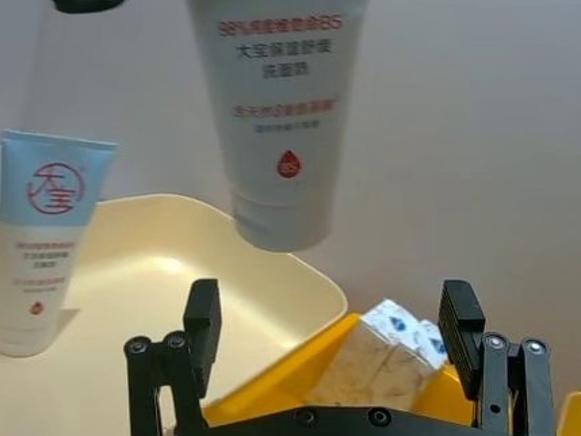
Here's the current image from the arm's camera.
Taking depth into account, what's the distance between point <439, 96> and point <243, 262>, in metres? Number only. 0.266
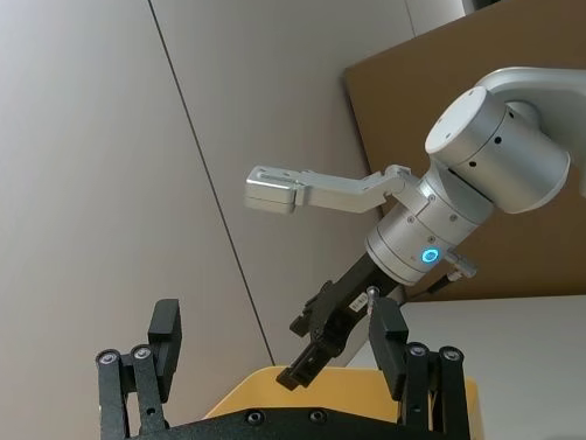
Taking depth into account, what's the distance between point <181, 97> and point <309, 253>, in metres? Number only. 0.335
